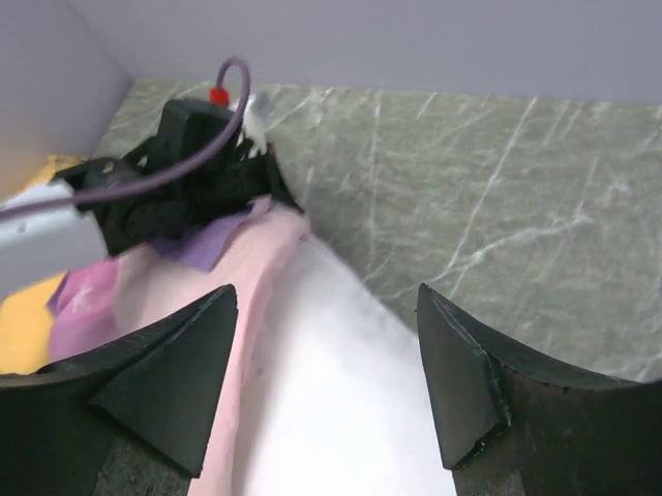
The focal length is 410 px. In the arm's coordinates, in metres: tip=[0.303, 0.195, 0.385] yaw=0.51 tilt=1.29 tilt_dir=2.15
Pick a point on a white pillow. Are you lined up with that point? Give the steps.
White pillow: pixel (336, 421)
Going straight down, the gripper lands at: (394, 364)
Gap right in the image ~ -0.047 m
Gap up in the image ~ -0.043 m
Image right, in the arm's axes = (cos(yaw), sin(yaw)) = (cos(0.51), sin(0.51)) = (0.873, 0.488)
Image up, in the arm's axes = (-sin(yaw), cos(yaw)) = (-0.488, 0.873)
Move = gap right * image right + gap up * image up = -0.047 * (0.873, 0.488) + (-0.043) * (-0.488, 0.873) = (-0.020, -0.060) m
New position = tip + move = (0.303, 0.195) + (-0.020, -0.060) = (0.283, 0.135) m
Distance to move = sqrt((-0.020)**2 + (-0.060)**2) = 0.063 m
Lined up (within 0.02 m)? 0.063 >= 0.02, so no
